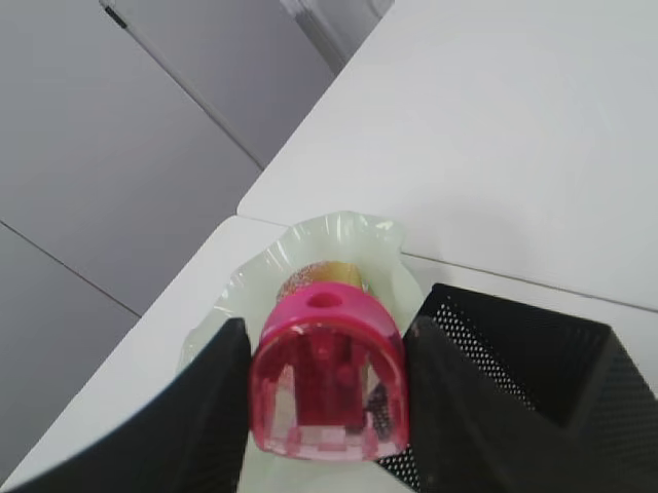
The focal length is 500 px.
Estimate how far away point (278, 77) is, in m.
1.183
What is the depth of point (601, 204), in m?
0.319
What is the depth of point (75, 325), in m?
1.006
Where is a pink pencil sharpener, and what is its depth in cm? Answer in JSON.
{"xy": [327, 382], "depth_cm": 10.4}
